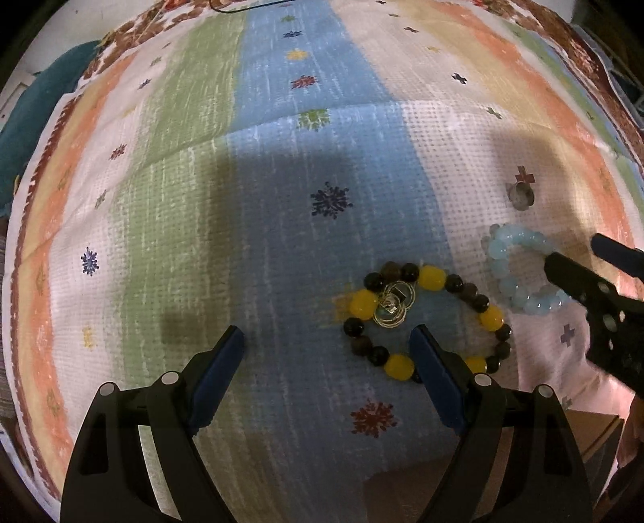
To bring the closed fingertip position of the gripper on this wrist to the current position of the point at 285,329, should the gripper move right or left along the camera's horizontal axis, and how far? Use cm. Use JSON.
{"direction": "left", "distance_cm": 2.0}

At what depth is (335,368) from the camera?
0.110 metres

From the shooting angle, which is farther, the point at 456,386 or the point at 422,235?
the point at 422,235

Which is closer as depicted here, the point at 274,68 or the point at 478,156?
the point at 478,156

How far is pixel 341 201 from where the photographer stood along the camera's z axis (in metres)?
0.129

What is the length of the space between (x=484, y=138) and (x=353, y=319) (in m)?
0.156

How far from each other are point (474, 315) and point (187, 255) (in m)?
0.160

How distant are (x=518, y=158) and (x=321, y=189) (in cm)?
15.0

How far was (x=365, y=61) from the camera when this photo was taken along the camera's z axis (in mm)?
160

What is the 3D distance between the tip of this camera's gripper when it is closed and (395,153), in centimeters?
11.0

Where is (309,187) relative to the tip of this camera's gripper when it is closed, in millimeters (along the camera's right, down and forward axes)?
(-9, -78, 2)

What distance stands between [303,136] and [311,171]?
0.090ft

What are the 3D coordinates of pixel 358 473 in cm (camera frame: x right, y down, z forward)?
(1.7, 10.8, 9.4)

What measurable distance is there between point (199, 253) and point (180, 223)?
0.027m

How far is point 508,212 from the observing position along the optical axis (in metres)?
0.122

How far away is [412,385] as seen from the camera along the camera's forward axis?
0.106 metres

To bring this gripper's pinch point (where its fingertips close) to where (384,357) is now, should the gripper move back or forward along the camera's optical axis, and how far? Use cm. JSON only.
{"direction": "back", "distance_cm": 2.3}

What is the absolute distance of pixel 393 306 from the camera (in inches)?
4.52

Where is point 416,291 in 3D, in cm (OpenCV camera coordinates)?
(4.5, 1.3, 11.7)

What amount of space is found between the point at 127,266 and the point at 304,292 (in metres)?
0.121

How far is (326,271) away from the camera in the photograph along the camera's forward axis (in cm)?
12.1

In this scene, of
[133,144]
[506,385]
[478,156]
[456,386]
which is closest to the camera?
[456,386]

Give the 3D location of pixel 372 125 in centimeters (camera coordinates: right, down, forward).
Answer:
(3.0, -9.0, 13.9)

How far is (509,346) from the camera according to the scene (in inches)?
4.04

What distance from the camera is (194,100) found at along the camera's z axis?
0.159 metres

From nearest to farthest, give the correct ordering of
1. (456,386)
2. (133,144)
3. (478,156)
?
(456,386) → (478,156) → (133,144)

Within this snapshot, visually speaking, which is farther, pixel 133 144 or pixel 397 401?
pixel 133 144
